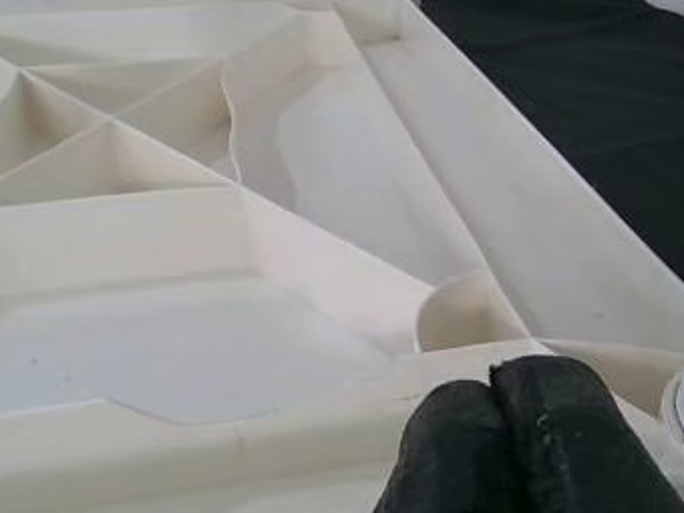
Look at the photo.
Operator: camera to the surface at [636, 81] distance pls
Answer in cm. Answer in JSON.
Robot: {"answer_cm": 48.0}
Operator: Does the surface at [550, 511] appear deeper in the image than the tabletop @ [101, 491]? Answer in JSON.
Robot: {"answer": false}
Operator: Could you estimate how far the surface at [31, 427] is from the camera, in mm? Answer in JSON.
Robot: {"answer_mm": 164}
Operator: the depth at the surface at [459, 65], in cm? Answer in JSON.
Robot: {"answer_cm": 38.4}
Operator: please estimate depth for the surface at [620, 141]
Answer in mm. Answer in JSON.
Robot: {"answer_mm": 390}
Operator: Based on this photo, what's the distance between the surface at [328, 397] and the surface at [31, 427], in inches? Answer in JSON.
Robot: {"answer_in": 2.2}
